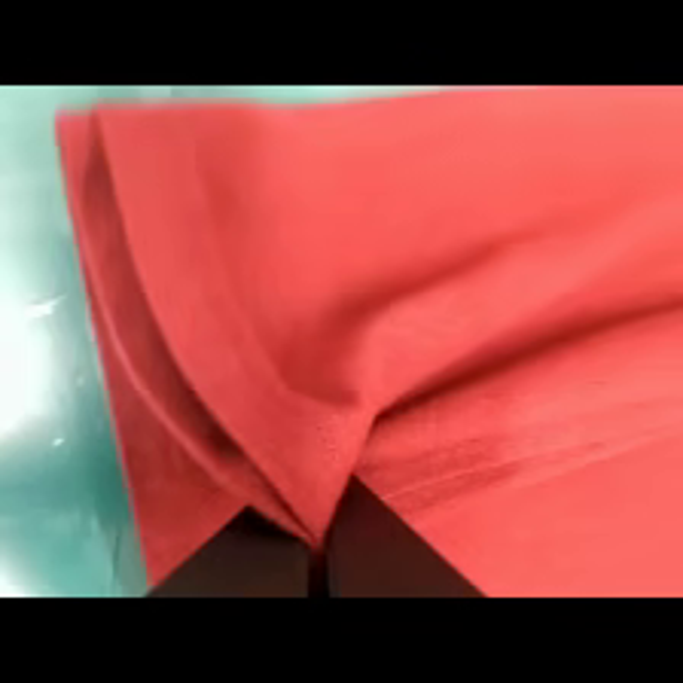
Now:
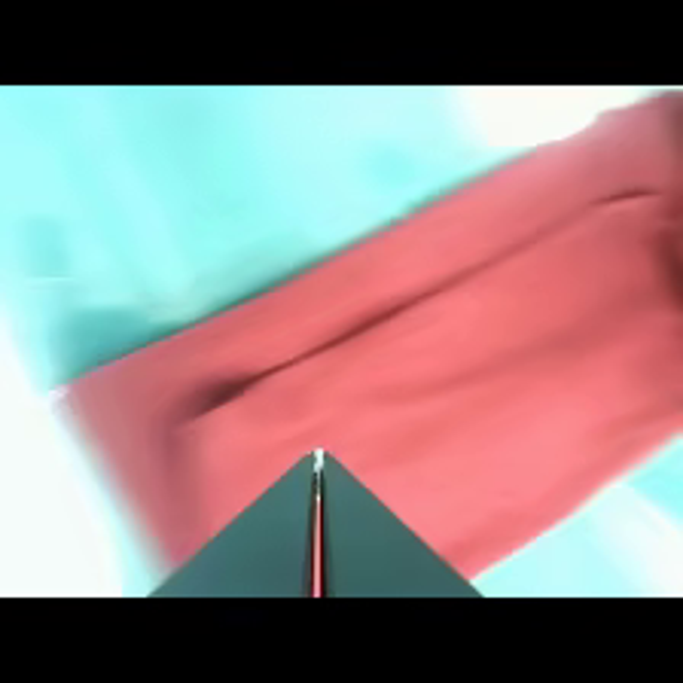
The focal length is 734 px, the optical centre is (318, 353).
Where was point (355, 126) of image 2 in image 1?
out of view
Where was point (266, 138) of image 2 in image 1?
out of view
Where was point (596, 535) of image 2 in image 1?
out of view
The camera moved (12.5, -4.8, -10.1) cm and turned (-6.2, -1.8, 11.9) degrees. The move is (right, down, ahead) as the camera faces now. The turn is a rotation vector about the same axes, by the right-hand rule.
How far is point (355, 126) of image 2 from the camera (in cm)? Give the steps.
In image 1: out of view, so can't triangulate
Depth: about 35.0 cm
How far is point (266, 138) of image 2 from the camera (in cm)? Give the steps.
In image 1: out of view, so can't triangulate
Depth: about 33.8 cm
